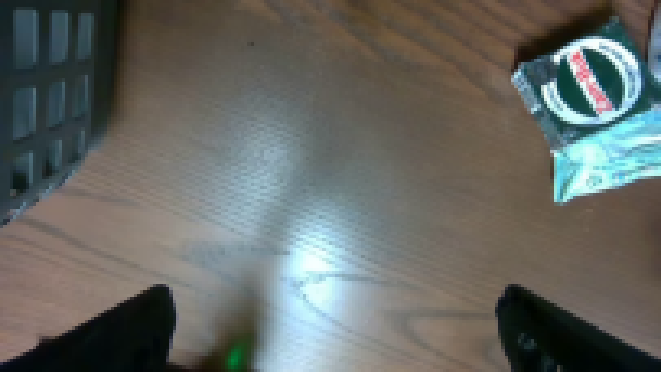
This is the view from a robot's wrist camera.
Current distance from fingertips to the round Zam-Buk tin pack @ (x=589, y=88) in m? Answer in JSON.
{"answer_m": 0.227}
